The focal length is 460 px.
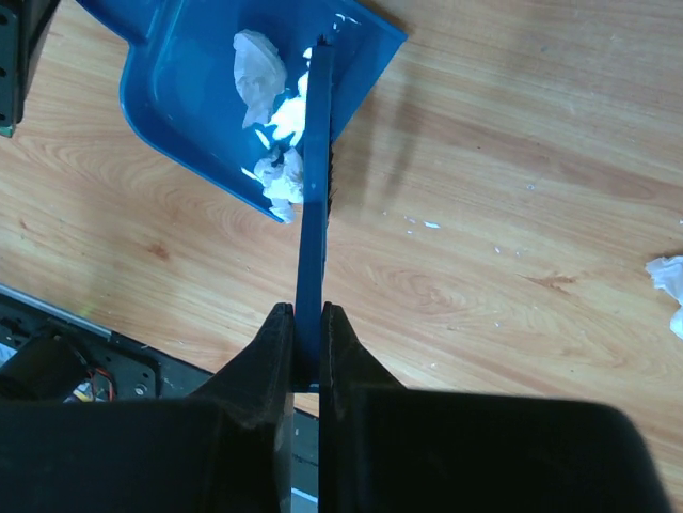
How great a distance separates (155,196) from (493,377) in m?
0.259

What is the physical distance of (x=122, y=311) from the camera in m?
0.383

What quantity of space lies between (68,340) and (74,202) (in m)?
0.157

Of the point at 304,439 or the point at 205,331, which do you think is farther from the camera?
the point at 205,331

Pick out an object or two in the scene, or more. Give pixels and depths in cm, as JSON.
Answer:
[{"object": "thin blue brush", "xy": [317, 192], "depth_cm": 12.2}]

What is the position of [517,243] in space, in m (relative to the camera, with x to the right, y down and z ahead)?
(0.094, -0.007, 0.255)

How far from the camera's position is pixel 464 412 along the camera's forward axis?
34mm

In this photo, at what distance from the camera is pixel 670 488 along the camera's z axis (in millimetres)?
326

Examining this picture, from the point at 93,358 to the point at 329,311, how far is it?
383mm

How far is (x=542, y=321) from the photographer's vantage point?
0.914 ft

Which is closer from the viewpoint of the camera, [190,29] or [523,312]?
[190,29]

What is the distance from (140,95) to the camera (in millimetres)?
235

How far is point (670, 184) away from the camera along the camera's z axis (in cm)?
22.0

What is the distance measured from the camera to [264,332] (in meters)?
0.109

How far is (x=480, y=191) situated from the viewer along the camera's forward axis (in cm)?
24.4

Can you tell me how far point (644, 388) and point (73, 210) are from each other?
0.403 m

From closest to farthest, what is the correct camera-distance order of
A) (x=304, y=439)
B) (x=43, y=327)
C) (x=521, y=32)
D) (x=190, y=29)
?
(x=304, y=439), (x=521, y=32), (x=190, y=29), (x=43, y=327)

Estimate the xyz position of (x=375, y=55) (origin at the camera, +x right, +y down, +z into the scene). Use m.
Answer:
(0.015, -0.093, 0.212)
